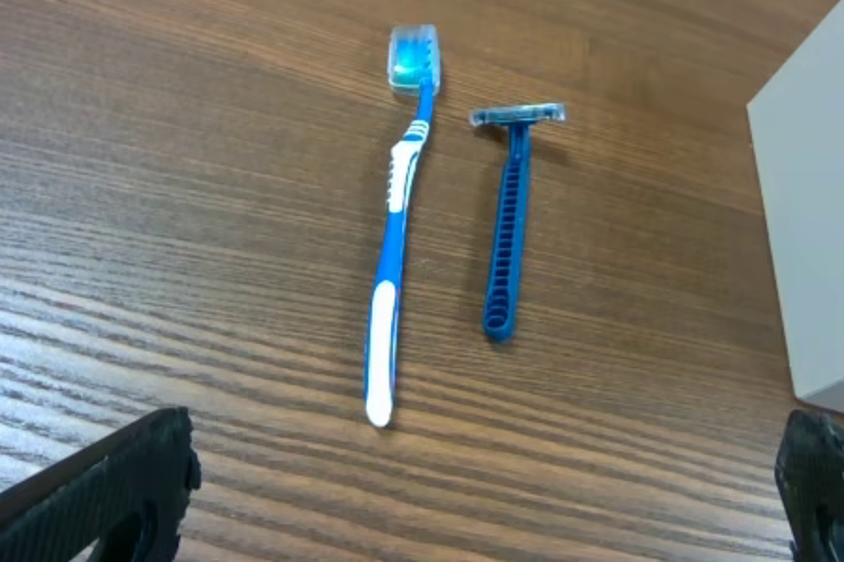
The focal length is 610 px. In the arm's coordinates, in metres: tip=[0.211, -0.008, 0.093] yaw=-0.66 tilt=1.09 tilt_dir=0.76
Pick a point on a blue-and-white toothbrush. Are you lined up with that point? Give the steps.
Blue-and-white toothbrush: at (416, 74)
Where the gripper would land if lowered vertically: (379, 540)
Error right in the picture ≈ -0.006 m, after correcting for the viewing angle (in raw pixels, the point is right of the landing spot)
Error up in the picture ≈ 0.192 m
Picture right, in the arm's axes = (cos(yaw), sin(yaw)) = (cos(-0.66), sin(-0.66)) = (0.790, -0.613)
Picture up, in the arm's axes = (-sin(yaw), cos(yaw)) = (0.613, 0.790)
Move = error right × picture right + error up × picture up = -0.006 × (0.790, -0.613) + 0.192 × (0.613, 0.790) = (0.113, 0.155) m
Goal = tip + move = (0.211, -0.008) + (0.113, 0.155) = (0.324, 0.147) m
Distance to move = √(0.113² + 0.155²) = 0.192 m
Lined up (within 0.02 m)? 0.192 ≥ 0.02, so no
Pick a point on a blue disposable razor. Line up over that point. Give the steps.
Blue disposable razor: at (515, 117)
Where the gripper would land if lowered vertically: (379, 540)
Error right in the picture ≈ 0.041 m
Error up in the picture ≈ 0.174 m
Picture right, in the arm's axes = (cos(yaw), sin(yaw)) = (cos(-0.66), sin(-0.66)) = (0.790, -0.613)
Picture up, in the arm's axes = (-sin(yaw), cos(yaw)) = (0.613, 0.790)
Move = error right × picture right + error up × picture up = 0.041 × (0.790, -0.613) + 0.174 × (0.613, 0.790) = (0.139, 0.112) m
Goal = tip + move = (0.211, -0.008) + (0.139, 0.112) = (0.350, 0.104) m
Distance to move = √(0.139² + 0.112²) = 0.179 m
Already lined up (within 0.02 m)? 0.179 ≥ 0.02, so no
